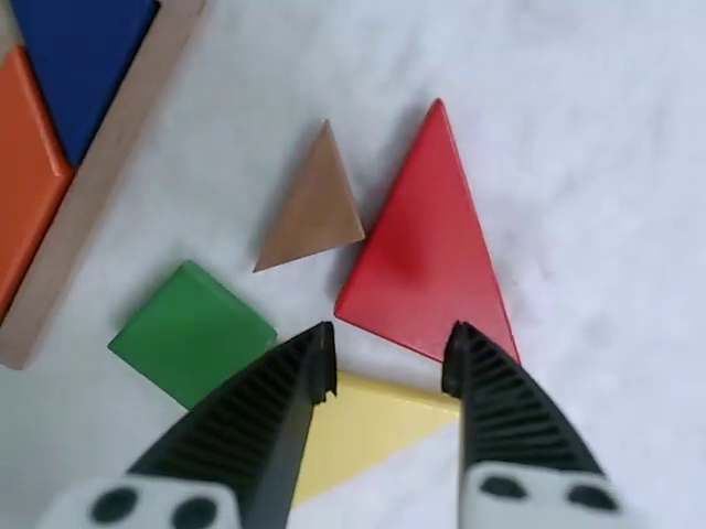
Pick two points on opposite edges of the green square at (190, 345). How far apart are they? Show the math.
Actual size: about 3.5 cm
Edges: (158, 386), (233, 292)
Apparent size = sqrt((233 - 158)^2 + (386 - 292)^2) = 120 px
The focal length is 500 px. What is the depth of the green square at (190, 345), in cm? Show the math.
Depth = focal length * actual size / apparent size = 500 * 3.5 / 120 = 14.6 cm
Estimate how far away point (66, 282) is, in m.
0.139
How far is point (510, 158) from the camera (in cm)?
14.1
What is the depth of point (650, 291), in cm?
15.1
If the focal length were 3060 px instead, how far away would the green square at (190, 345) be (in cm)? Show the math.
Depth = focal length * actual size / apparent size = 3060 * 3.5 / 120 = 89.2 cm
